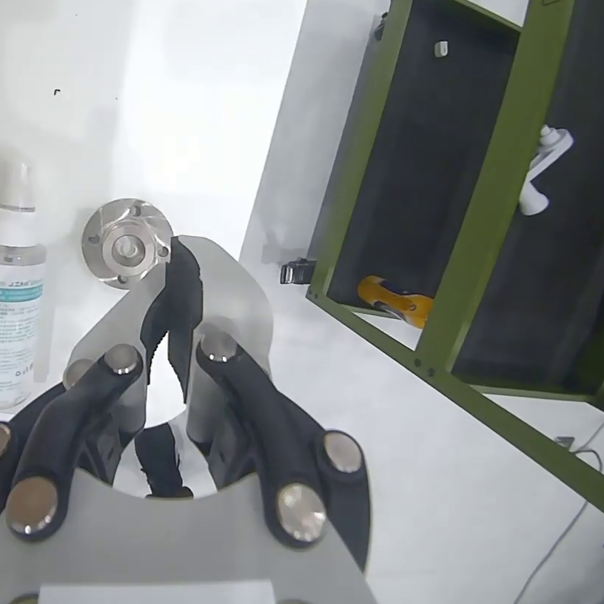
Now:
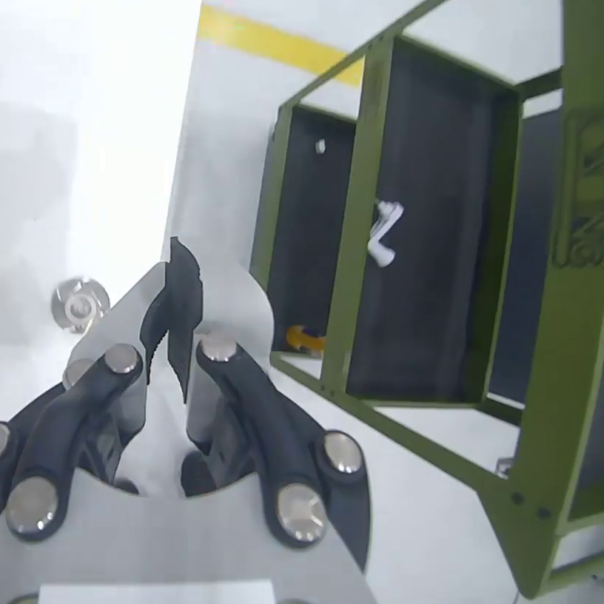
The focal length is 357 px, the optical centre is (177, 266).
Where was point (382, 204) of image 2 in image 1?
[545, 130]
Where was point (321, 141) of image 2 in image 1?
[443, 41]
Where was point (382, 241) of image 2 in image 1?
[534, 182]
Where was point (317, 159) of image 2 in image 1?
[435, 67]
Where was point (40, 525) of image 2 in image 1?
on the gripper
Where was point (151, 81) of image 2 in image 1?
out of view
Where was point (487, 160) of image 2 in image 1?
out of view
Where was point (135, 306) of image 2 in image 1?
moved
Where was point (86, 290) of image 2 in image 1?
[139, 221]
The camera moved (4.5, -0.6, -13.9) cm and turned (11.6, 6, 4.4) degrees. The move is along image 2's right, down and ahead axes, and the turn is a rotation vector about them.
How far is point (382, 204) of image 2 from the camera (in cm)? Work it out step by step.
Same point in image 1: (545, 130)
Lens distortion: too large to triangulate
Estimated depth ~ 62.0 cm
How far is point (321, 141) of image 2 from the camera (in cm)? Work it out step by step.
Same point in image 1: (443, 41)
Lens distortion: too large to triangulate
Estimated depth ~ 92.5 cm
